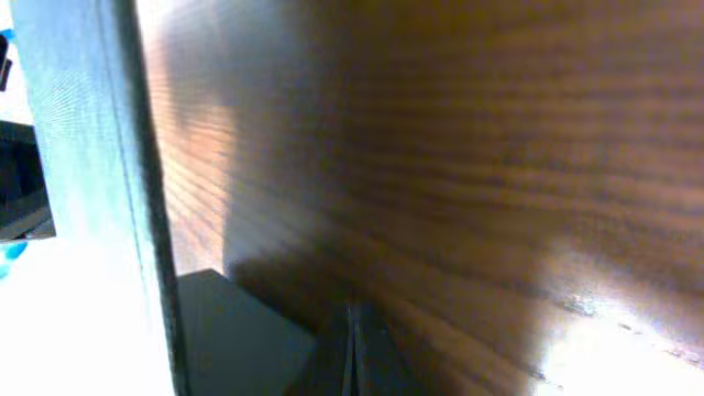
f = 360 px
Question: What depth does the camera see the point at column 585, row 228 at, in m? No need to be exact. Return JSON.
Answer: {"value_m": 0.09}

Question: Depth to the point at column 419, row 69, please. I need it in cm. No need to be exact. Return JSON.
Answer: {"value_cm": 12}

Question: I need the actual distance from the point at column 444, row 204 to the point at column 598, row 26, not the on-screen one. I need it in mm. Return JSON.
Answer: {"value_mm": 64}

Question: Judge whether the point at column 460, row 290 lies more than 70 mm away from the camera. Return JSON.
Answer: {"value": true}

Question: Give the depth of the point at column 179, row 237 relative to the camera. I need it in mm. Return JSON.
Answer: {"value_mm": 322}

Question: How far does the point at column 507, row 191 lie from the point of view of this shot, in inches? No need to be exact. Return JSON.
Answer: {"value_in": 4}

